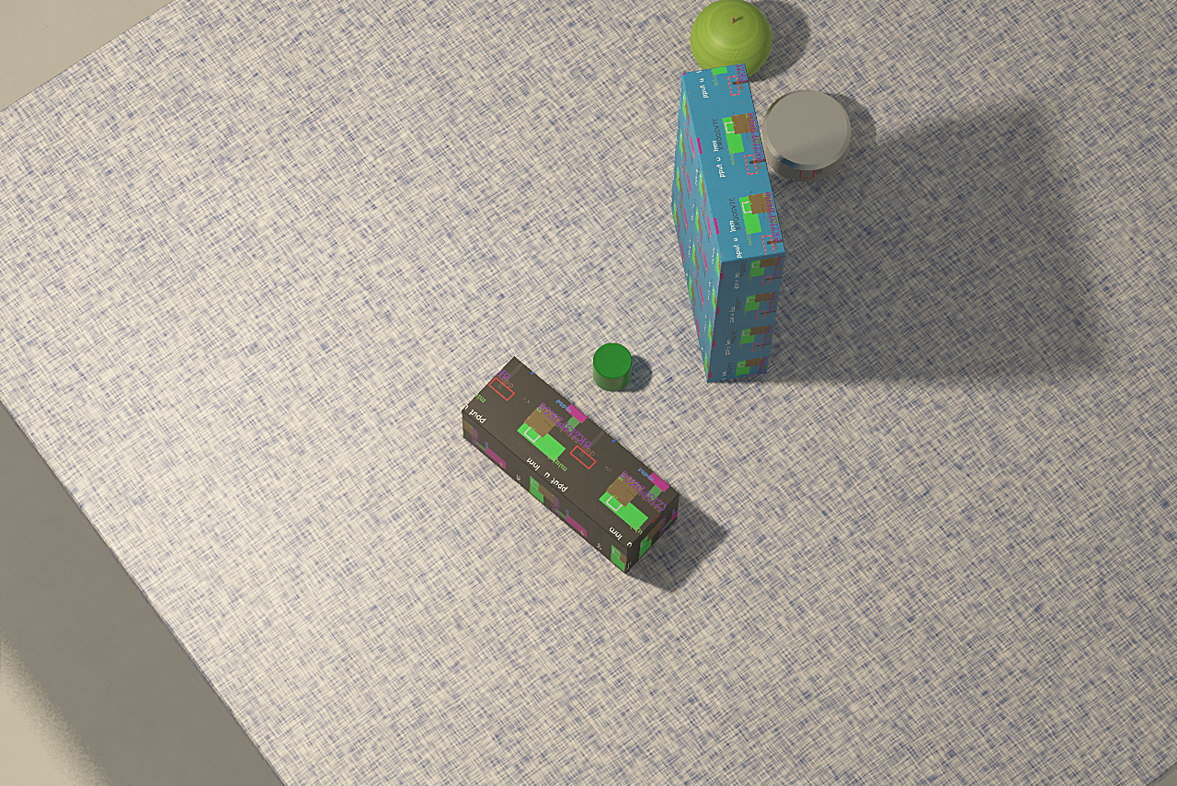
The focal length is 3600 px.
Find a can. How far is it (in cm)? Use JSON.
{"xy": [805, 135], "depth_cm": 342.7}
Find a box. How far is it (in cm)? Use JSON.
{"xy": [570, 465], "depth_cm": 326.4}
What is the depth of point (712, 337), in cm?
326.9
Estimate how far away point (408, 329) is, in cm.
338.7
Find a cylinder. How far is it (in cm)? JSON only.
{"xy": [611, 366], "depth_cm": 334.0}
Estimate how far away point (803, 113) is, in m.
3.436
